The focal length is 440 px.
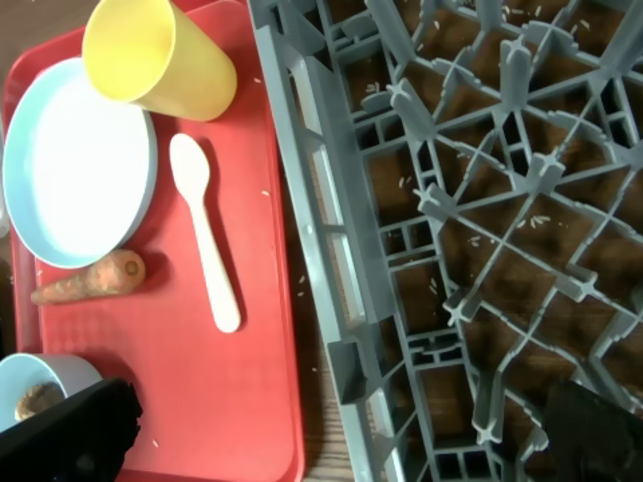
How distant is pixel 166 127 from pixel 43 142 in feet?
0.486

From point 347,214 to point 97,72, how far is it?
193mm

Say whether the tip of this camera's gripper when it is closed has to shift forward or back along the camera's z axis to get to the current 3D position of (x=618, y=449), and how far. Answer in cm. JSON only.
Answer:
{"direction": "back", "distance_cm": 2.6}

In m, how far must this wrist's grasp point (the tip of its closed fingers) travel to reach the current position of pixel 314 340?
0.221

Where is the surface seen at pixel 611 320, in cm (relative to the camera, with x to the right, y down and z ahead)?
(16.4, 4.5, 23.7)

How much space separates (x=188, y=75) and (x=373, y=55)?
0.123 meters

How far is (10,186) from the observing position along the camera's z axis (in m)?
0.415

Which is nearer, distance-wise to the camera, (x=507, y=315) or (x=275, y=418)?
(x=507, y=315)

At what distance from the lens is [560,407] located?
0.087 meters

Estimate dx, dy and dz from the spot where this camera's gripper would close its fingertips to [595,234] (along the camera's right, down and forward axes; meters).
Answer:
(0.138, -0.038, 0.122)

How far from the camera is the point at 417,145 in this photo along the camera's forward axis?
0.270 m

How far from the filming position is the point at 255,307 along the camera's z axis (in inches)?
12.95

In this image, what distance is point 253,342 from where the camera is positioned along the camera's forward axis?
12.96 inches

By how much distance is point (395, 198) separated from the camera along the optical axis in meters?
0.290

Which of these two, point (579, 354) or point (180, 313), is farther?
point (180, 313)

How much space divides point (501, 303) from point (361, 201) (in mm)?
107

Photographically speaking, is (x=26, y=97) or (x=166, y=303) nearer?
(x=166, y=303)

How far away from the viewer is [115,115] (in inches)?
15.29

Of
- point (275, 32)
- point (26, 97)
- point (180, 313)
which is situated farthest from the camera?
point (26, 97)

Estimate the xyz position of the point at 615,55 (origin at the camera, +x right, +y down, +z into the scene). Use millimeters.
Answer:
(150, -95, 213)

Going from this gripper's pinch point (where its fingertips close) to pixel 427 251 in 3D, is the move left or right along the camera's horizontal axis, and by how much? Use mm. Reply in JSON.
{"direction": "right", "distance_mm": 63}

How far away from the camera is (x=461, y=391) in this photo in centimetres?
27.0

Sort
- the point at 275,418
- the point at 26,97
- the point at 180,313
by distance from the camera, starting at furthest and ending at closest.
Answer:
1. the point at 26,97
2. the point at 180,313
3. the point at 275,418

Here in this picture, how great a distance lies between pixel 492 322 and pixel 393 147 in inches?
4.96

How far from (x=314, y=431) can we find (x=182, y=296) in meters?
0.149

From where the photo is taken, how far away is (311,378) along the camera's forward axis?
31.3 centimetres

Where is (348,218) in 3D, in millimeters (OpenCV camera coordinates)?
(16, -12, 241)
